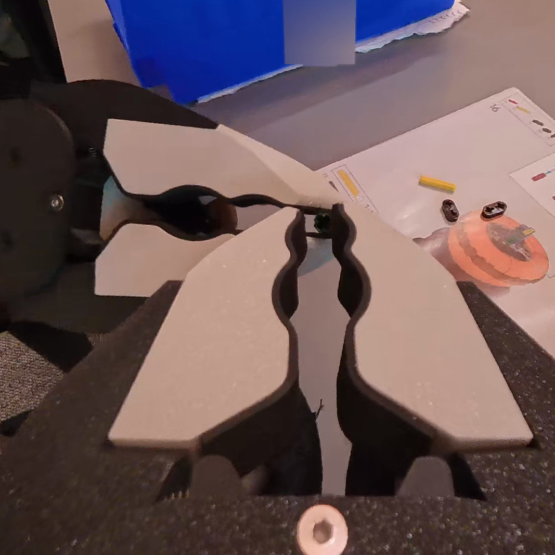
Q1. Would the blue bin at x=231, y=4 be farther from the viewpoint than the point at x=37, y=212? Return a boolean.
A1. true

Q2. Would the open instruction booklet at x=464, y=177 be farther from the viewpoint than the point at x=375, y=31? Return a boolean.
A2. false

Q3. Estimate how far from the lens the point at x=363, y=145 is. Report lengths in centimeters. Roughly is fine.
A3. approximately 29 centimeters

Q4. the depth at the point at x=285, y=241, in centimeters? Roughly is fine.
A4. approximately 11 centimeters

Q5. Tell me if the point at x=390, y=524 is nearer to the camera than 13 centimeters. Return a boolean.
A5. true

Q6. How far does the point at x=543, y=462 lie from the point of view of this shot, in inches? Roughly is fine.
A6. approximately 2 inches

